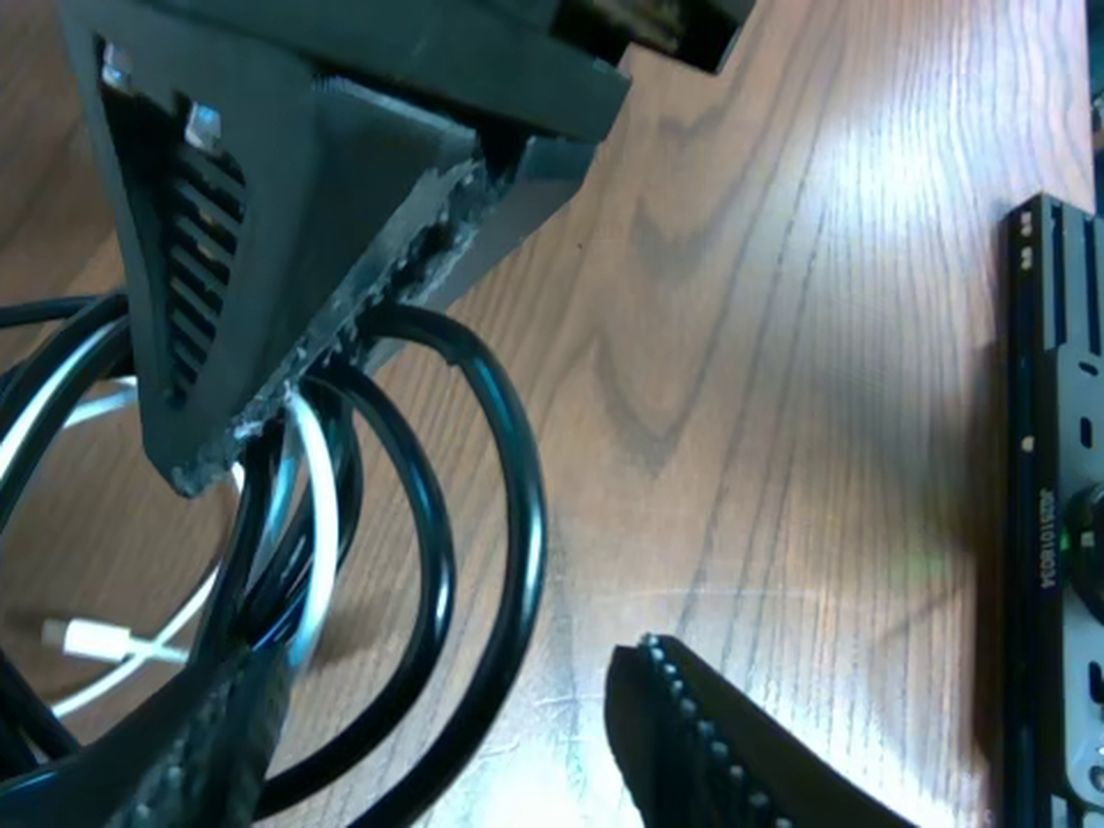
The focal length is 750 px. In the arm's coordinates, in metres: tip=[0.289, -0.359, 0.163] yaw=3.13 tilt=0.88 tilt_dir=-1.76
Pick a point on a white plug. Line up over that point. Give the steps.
White plug: pixel (88, 638)
Where the gripper would land: (335, 710)
Error right in the image ~ -0.080 m
Error up in the image ~ 0.019 m
Image right, in the arm's axes = (cos(yaw), sin(yaw)) = (cos(3.13), sin(3.13)) = (-1.000, 0.012)
Image up, in the arm's axes = (-sin(yaw), cos(yaw)) = (-0.012, -1.000)
Move = error right * image right + error up * image up = -0.080 * (-1.000, 0.012) + 0.019 * (-0.012, -1.000) = (0.080, -0.020) m
New position = tip + move = (0.289, -0.359) + (0.080, -0.020) = (0.369, -0.379) m
Length of the move = sqrt(0.080**2 + (-0.020)**2) = 0.082 m
Lined up already (within 0.02 m)? 0.082 >= 0.02, so no
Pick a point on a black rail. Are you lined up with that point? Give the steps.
Black rail: pixel (1029, 507)
Where the gripper would land: (335, 710)
Error right in the image ~ 0.296 m
Error up in the image ~ 0.087 m
Image right, in the arm's axes = (cos(yaw), sin(yaw)) = (cos(3.13), sin(3.13)) = (-1.000, 0.012)
Image up, in the arm's axes = (-sin(yaw), cos(yaw)) = (-0.012, -1.000)
Move = error right * image right + error up * image up = 0.296 * (-1.000, 0.012) + 0.087 * (-0.012, -1.000) = (-0.297, -0.083) m
New position = tip + move = (0.289, -0.359) + (-0.297, -0.083) = (-0.008, -0.442) m
Length of the move = sqrt((-0.297)**2 + (-0.083)**2) = 0.308 m
Lined up (within 0.02 m)? 0.308 >= 0.02, so no
